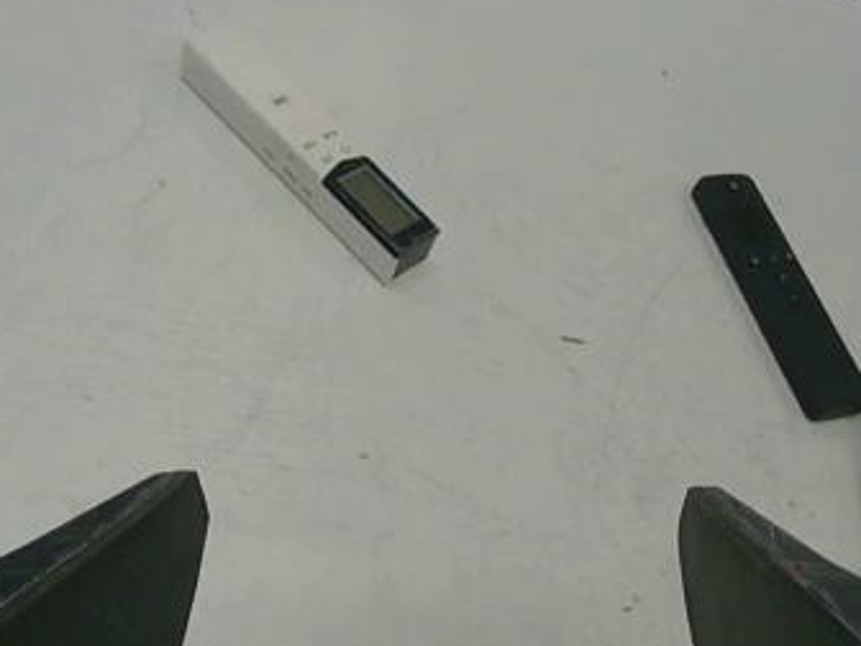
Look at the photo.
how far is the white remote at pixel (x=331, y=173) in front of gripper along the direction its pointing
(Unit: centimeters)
27.5 cm
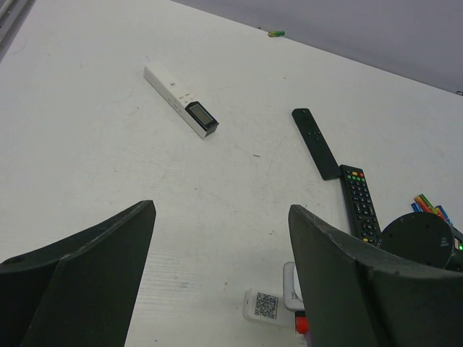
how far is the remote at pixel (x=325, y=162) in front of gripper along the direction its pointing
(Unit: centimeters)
25.7 cm
